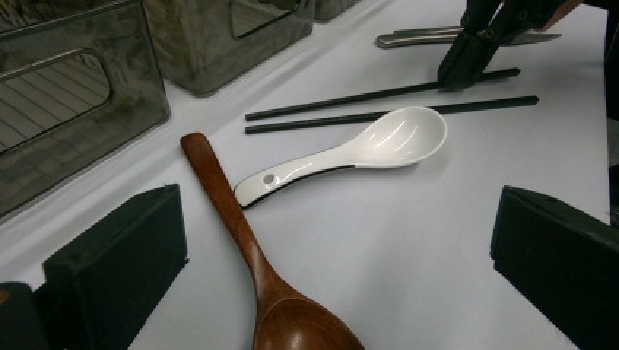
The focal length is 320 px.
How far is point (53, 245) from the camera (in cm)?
14.7
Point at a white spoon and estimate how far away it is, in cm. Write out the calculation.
Position in the image: (403, 137)
Edges: (236, 193), (445, 123)
Size in the image = sqrt((445 - 236)^2 + (193 - 123)^2) = 220 px
True size ≈ 13.2 cm
Distance = focal length * true size / size in the image = 320 * 13.2 / 220 = 19.2 cm
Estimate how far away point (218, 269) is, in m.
0.15
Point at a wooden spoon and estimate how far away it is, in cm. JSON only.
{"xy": [297, 324], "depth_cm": 12.3}
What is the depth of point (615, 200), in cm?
19.8
